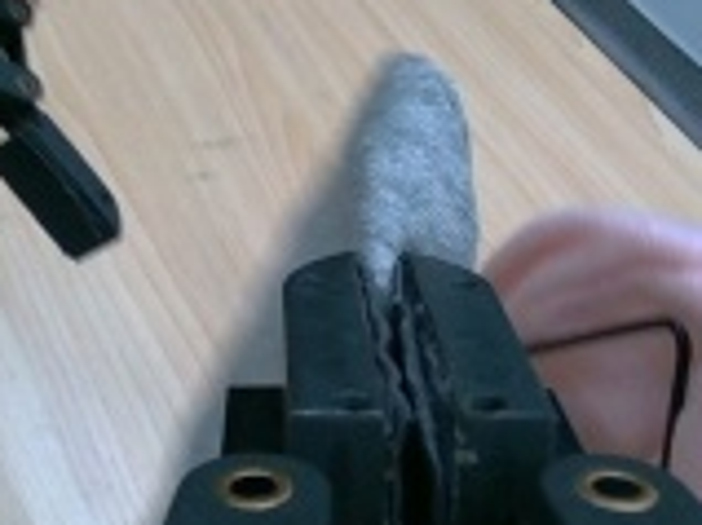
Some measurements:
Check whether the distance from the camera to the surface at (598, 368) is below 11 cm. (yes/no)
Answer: No
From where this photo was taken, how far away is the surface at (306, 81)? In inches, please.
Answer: 21.4 in
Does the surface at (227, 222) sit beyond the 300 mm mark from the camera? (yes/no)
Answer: Yes
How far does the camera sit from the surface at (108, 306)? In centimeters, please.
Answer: 40.9 cm
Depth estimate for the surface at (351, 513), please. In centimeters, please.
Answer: 7.9 cm
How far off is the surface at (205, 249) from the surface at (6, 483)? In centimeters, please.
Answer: 14.4 cm
